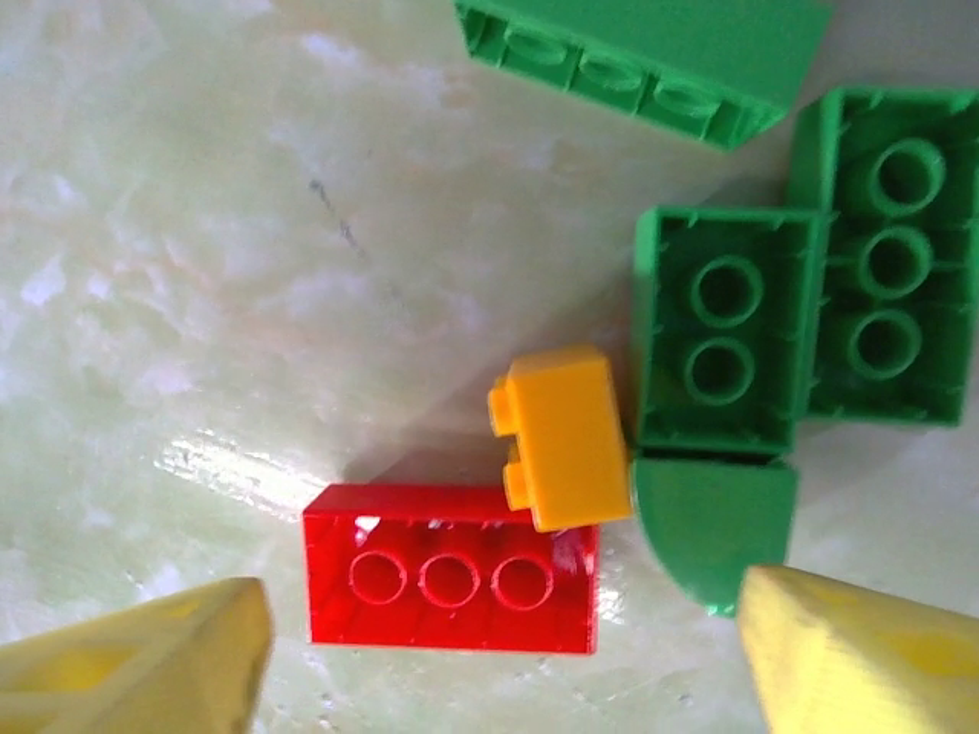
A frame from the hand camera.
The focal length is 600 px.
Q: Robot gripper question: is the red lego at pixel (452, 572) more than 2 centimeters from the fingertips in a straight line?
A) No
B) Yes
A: B
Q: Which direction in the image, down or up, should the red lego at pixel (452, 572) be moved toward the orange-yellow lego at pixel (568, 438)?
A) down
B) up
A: B
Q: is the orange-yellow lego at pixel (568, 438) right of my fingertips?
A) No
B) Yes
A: B
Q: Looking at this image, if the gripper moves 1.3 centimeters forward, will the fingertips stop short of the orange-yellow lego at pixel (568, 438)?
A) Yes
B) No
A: A
